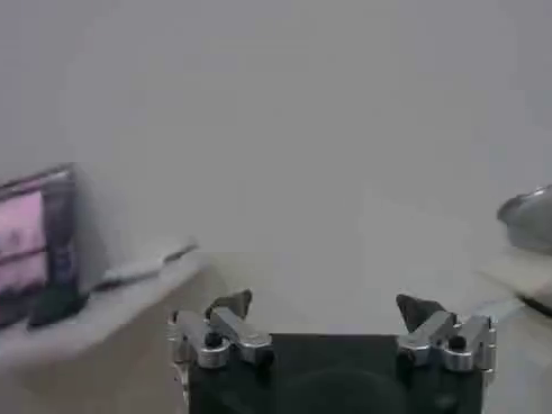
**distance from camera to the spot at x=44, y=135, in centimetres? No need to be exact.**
83 cm

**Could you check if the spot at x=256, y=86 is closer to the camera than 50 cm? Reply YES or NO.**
NO

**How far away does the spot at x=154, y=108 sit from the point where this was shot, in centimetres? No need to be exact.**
76 cm

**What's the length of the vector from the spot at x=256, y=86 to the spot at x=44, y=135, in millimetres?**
481 mm

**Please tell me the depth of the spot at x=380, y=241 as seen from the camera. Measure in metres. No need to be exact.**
0.67 m

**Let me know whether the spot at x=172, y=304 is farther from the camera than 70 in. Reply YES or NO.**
NO

